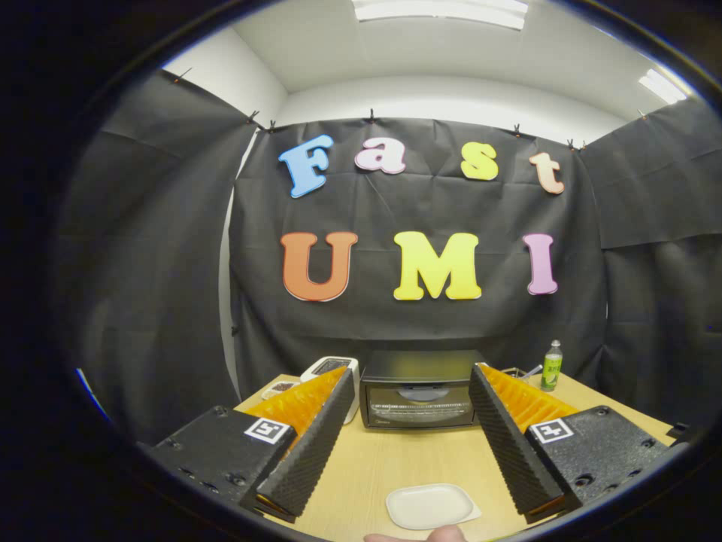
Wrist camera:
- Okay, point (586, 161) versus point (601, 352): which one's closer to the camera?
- Point (601, 352)
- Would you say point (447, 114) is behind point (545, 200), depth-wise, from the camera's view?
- Yep
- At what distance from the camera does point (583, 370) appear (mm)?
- 673 millimeters
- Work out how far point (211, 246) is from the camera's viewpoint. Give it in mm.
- 837 millimeters
